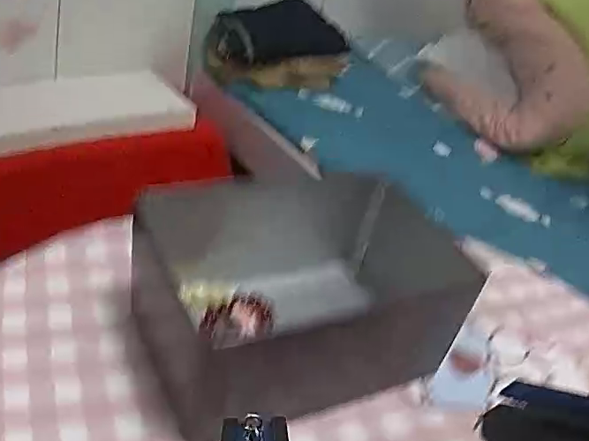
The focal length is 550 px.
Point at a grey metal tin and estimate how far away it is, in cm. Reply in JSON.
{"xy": [388, 324], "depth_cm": 22.4}
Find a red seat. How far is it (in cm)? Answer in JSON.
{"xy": [78, 181], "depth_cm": 115.8}
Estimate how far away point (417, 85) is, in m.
1.536
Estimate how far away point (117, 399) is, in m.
0.241
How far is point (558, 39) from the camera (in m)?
1.159
